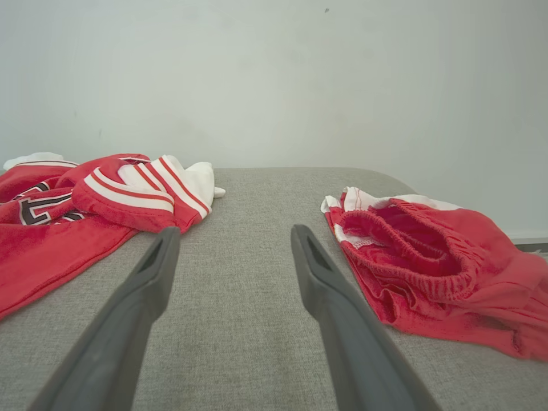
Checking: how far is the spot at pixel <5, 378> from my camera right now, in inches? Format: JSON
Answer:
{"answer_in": 4.8}
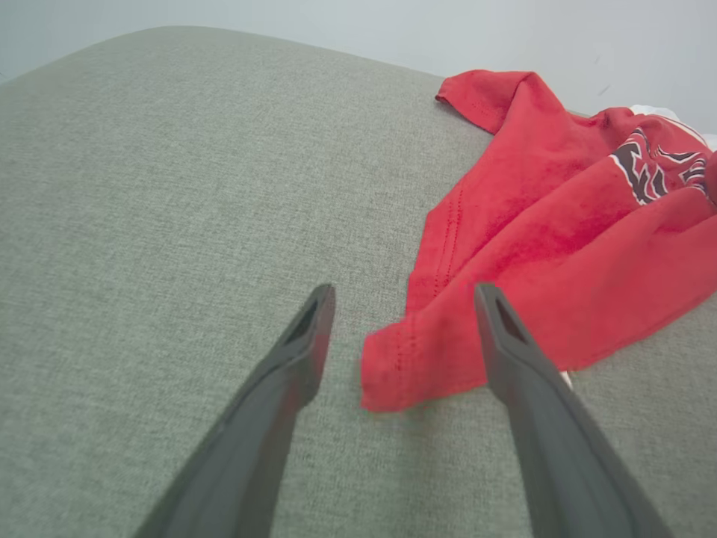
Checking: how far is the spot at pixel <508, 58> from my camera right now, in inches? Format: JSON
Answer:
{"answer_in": 20.8}
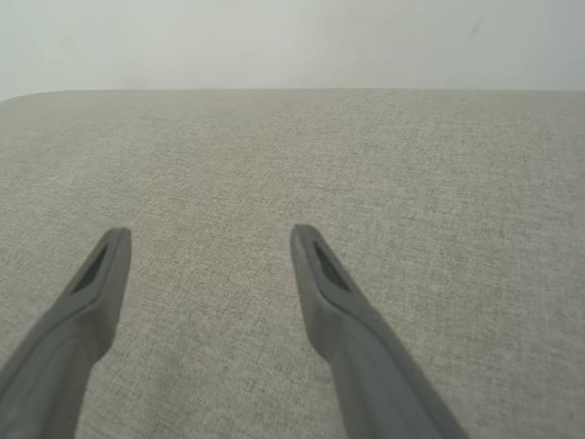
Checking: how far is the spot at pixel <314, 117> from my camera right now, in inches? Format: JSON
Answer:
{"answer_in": 10.6}
